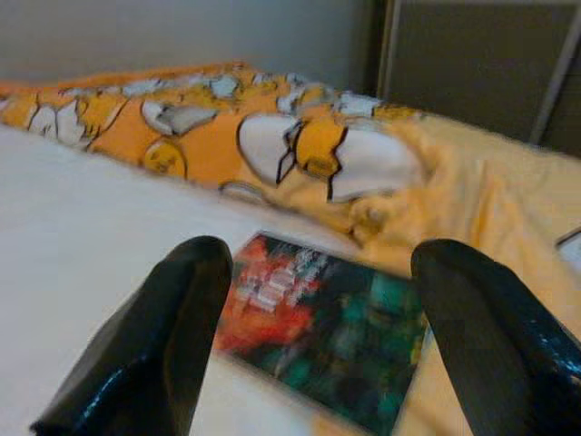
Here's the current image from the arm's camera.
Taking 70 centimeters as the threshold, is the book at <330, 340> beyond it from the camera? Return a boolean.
false
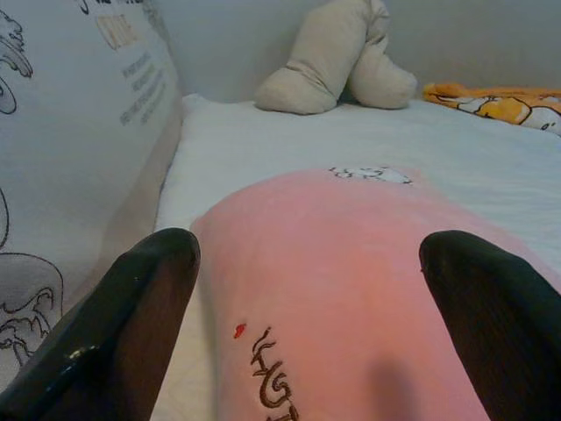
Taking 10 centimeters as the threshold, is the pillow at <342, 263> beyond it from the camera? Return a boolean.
true
